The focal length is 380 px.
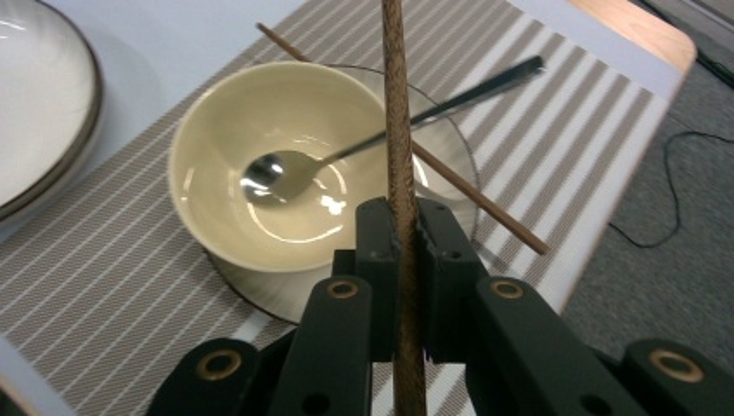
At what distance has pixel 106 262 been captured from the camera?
0.784ft

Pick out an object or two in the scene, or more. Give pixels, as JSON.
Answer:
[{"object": "chopstick", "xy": [397, 111]}]

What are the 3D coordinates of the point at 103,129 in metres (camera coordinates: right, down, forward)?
(-0.190, -0.057, 0.270)

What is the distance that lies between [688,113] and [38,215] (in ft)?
5.06

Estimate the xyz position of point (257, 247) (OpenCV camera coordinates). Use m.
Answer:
(-0.065, 0.024, 0.225)

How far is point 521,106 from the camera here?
31.1 centimetres

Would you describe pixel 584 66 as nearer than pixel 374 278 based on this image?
No

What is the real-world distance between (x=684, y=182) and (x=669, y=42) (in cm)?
94.4

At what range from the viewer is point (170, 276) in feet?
0.79

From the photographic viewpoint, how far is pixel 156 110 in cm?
27.9

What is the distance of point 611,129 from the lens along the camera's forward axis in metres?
0.31

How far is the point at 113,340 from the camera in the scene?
0.734ft

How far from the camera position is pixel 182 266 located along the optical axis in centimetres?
24.2

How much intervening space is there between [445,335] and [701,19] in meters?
1.82

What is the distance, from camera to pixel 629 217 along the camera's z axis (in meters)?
1.01

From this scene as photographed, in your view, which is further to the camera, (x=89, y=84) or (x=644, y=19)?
(x=644, y=19)
